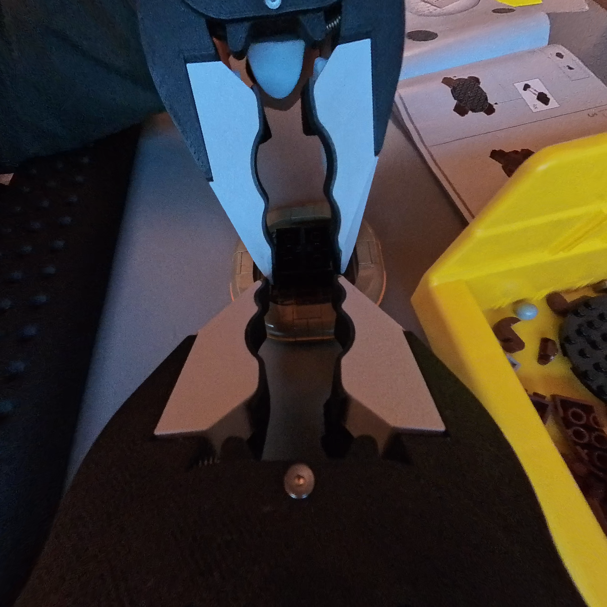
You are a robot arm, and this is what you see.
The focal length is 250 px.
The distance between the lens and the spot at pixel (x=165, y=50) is 9.3 cm.
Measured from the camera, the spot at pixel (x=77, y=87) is 18.3 cm away.
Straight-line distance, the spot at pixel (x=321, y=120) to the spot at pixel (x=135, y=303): 16.3 cm.
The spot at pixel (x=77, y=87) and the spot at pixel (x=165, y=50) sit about 15.7 cm from each other.
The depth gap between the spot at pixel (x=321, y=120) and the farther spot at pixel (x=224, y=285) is 7.0 cm.
